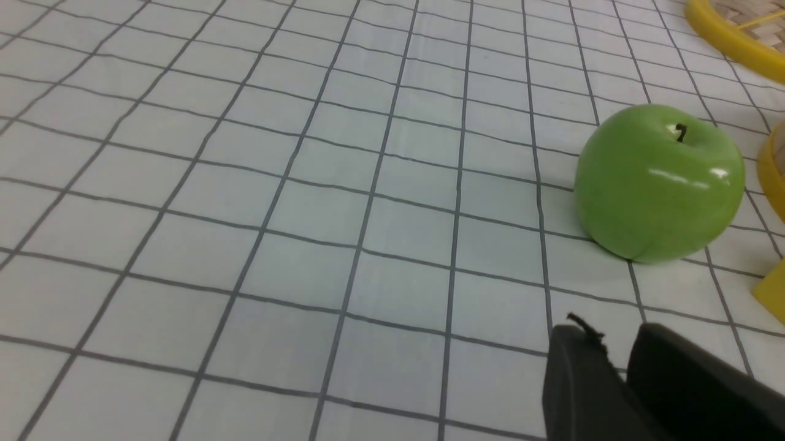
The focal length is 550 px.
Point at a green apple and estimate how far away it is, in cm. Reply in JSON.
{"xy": [660, 163], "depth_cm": 25.8}
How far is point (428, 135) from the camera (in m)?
0.345
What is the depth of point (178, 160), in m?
0.289
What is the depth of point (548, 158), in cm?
35.2
